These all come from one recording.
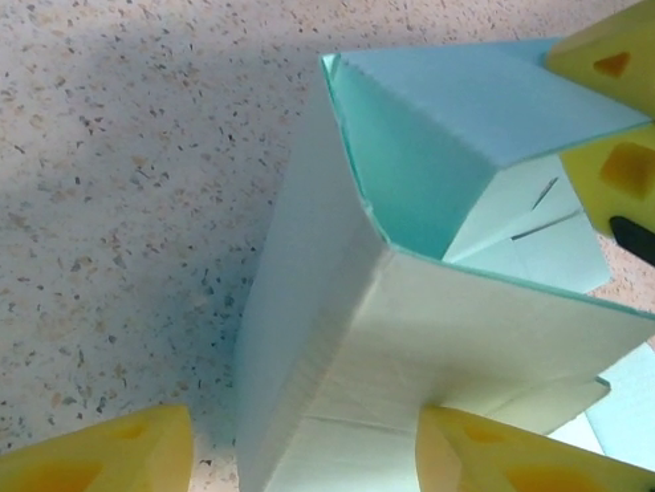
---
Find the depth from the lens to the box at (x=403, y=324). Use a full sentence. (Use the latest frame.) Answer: Relative to the camera, the box at (x=403, y=324) sits at a depth of 75 mm.
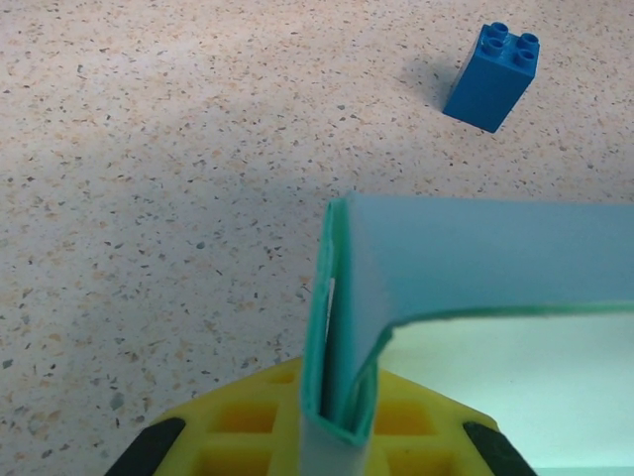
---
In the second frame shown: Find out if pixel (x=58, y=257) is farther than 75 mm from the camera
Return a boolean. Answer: True
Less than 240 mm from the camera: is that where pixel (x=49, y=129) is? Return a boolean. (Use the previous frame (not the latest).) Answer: True
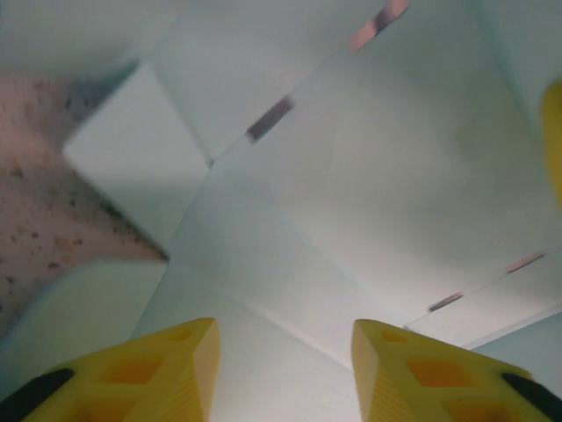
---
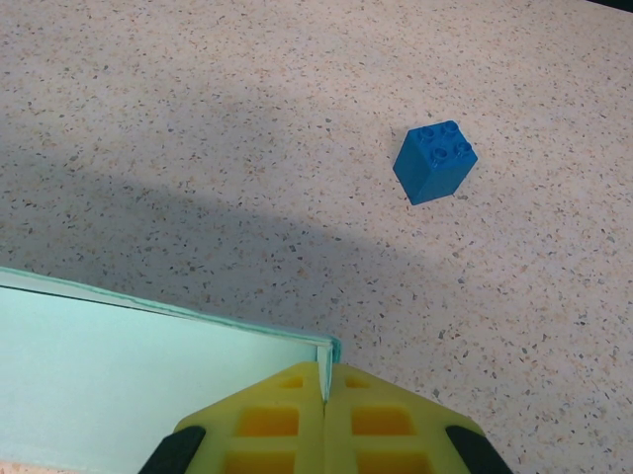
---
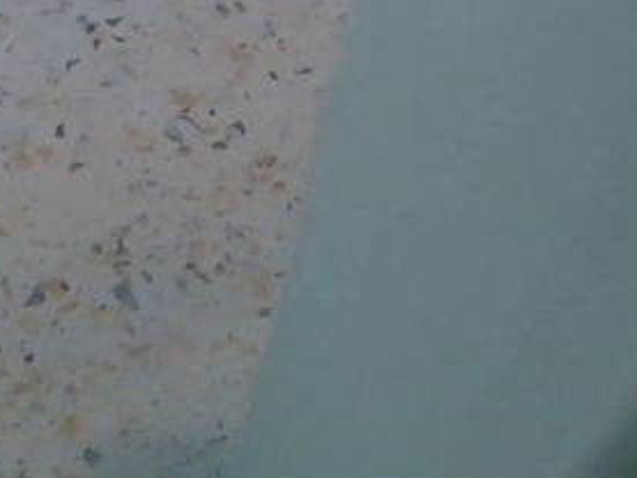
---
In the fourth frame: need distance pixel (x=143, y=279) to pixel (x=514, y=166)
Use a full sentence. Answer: The actual distance between pixel (x=143, y=279) and pixel (x=514, y=166) is close to 258 mm.
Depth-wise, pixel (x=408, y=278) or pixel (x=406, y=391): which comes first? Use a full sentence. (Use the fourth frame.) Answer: Out of pixel (x=408, y=278) and pixel (x=406, y=391), closest to the camera is pixel (x=406, y=391).
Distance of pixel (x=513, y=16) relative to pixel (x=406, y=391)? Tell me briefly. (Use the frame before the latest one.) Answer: The Euclidean distance from pixel (x=406, y=391) to pixel (x=513, y=16) measures 407 mm.
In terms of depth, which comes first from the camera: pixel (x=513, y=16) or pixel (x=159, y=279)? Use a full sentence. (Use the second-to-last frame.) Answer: In the comparison between pixel (x=513, y=16) and pixel (x=159, y=279), the closer to the camera is pixel (x=159, y=279).
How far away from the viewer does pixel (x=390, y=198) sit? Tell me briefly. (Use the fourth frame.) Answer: Looking through the camera, pixel (x=390, y=198) is about 254 mm away.
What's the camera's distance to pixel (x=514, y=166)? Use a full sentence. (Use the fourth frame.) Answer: Relative to the camera, pixel (x=514, y=166) sits at a depth of 277 mm.
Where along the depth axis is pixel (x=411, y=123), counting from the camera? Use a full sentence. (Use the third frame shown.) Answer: The distance from the camera to pixel (x=411, y=123) comes out to 129 mm.
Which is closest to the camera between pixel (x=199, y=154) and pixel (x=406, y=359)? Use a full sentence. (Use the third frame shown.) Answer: Comparing pixel (x=199, y=154) with pixel (x=406, y=359), the nearer to the camera is pixel (x=406, y=359).
